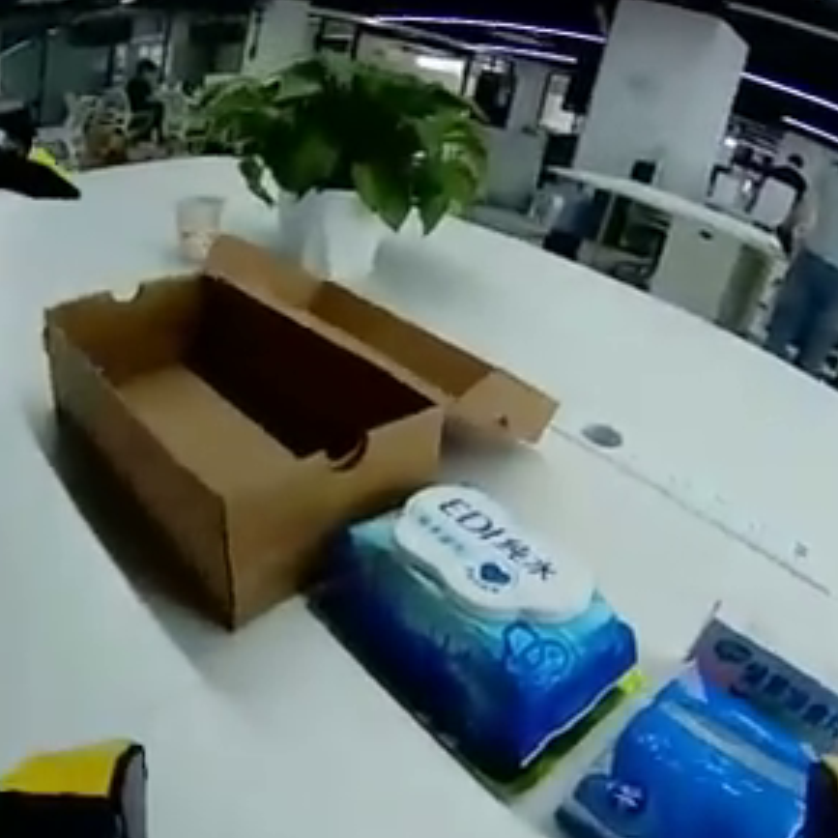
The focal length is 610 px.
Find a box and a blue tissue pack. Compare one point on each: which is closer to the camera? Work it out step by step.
Box: at (253, 421), depth ≈ 46.0 cm
Blue tissue pack: at (479, 621), depth ≈ 26.5 cm
Compare the depths: 26.5 < 46.0
Closer to the camera: blue tissue pack
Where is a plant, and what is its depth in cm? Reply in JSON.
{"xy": [337, 123], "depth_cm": 62.1}
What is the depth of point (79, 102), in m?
4.452
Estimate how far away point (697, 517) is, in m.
0.486
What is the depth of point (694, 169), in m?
4.665
